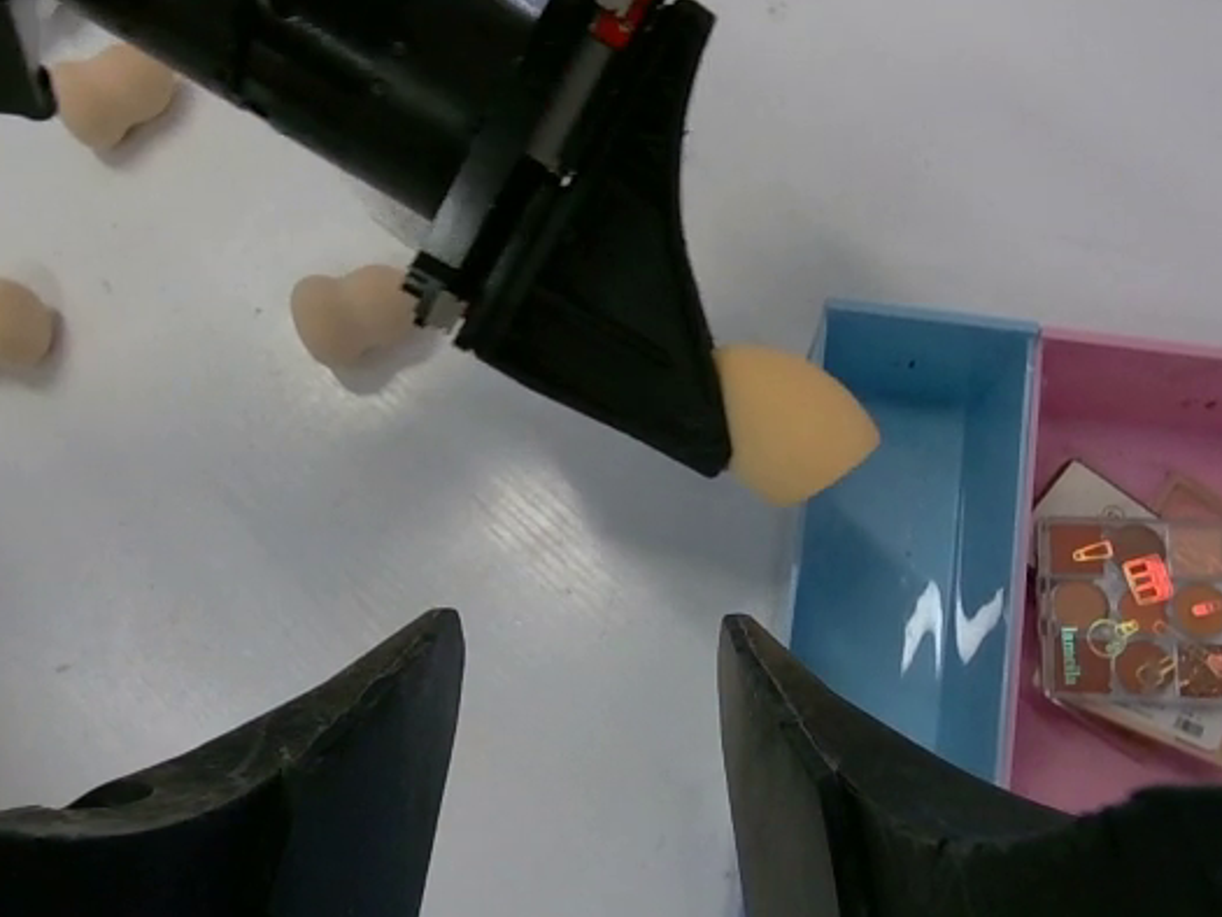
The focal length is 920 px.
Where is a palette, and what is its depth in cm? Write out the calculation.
Position in the image: (1151, 608)
Edges: (1149, 520), (1149, 706)
Size in pixels = 706 - 520 = 186 px
Actual size ≈ 6.6 cm
Distance = focal length · actual size / size in pixels = 920 · 6.6 / 186 = 32.6 cm
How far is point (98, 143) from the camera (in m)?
0.426
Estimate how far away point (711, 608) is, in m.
0.376
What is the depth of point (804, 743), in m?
0.091
